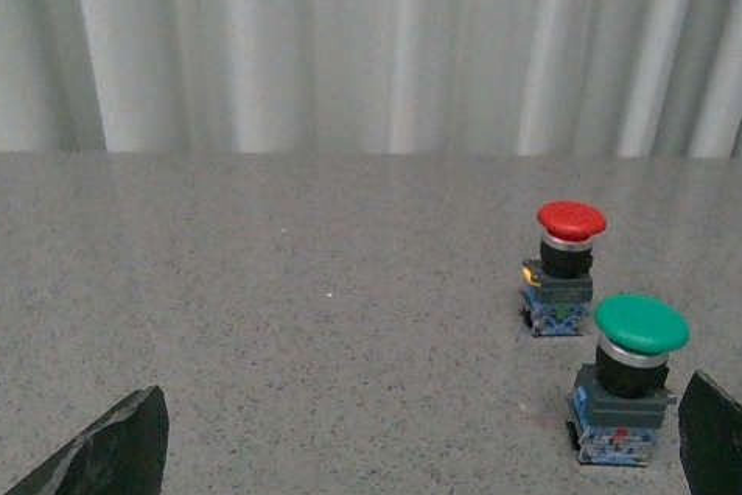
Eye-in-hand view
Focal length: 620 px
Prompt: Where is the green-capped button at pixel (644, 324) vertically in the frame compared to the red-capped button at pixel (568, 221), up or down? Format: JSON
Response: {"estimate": "down"}

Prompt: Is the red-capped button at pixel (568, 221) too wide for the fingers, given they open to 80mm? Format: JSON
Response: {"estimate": false}

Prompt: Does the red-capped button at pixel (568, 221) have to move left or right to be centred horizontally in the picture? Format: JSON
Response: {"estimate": "left"}

